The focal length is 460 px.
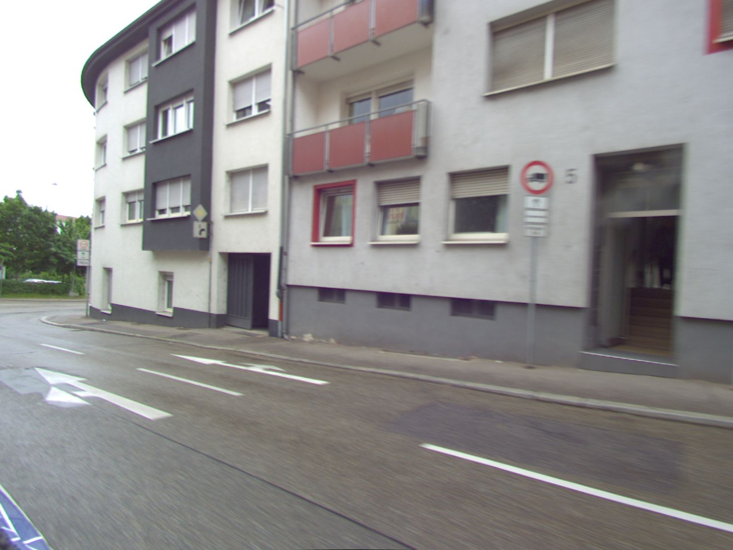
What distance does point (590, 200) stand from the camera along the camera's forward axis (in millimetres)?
7565

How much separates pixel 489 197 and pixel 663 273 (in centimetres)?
467

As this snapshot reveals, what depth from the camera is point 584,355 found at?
7.62 m

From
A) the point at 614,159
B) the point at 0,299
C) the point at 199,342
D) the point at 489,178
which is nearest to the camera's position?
the point at 614,159

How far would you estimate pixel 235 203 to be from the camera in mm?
14454

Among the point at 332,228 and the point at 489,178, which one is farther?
the point at 332,228

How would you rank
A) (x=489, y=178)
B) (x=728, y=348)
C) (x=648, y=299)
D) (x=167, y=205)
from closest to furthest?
(x=728, y=348), (x=489, y=178), (x=648, y=299), (x=167, y=205)

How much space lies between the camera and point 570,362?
7709 millimetres

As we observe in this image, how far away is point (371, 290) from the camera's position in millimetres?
10515

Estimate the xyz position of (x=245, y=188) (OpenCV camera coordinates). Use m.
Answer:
(-3.76, -2.60, 14.10)

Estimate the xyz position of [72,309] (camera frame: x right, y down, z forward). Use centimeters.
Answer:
(-2701, 309, 4146)

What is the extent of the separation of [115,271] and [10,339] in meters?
5.74

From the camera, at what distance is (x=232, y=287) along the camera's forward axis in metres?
14.7

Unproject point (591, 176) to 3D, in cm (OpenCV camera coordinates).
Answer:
(369, -158, 760)

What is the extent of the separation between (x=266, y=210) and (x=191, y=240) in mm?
3520

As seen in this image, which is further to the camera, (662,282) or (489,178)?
(662,282)

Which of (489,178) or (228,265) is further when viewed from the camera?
(228,265)

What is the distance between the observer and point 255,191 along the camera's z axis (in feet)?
45.1

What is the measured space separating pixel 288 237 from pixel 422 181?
4.31 meters

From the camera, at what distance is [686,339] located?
735cm

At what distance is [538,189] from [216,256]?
10.4 meters

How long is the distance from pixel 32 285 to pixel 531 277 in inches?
2681

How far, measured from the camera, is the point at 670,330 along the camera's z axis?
9.12m
